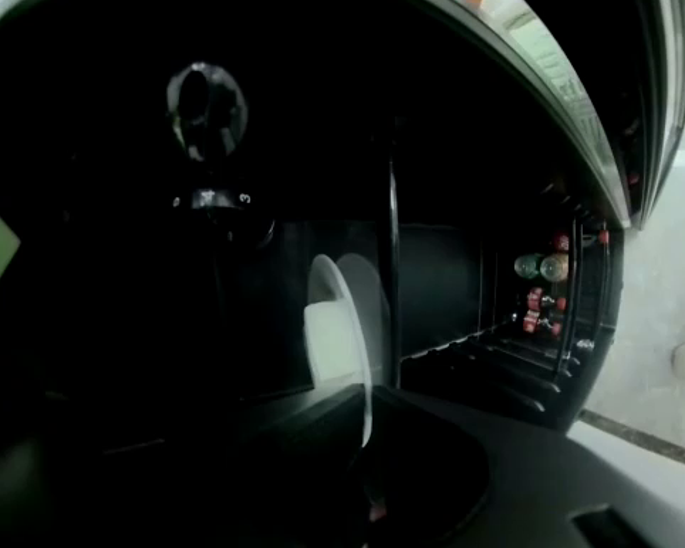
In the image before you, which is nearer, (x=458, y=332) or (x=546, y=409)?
(x=546, y=409)

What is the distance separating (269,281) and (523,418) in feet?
1.42

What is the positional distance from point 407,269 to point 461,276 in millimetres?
153

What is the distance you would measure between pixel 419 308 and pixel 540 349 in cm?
31.9

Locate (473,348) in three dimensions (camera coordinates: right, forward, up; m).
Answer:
(0.303, 0.424, -0.175)

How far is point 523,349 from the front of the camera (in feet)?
1.22

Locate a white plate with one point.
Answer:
(341,342)

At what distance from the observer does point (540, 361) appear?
318 mm

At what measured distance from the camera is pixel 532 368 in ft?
1.01

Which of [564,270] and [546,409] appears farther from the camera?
[564,270]

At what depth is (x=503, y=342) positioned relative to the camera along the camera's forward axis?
0.42 m

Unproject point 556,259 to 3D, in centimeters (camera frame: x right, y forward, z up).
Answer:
(48.2, 34.7, 4.0)

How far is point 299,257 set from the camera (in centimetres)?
32.6

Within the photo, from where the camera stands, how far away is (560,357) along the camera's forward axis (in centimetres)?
26.9

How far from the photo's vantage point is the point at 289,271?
1.066ft

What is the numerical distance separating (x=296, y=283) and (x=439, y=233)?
300 mm

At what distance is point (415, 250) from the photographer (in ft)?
1.31
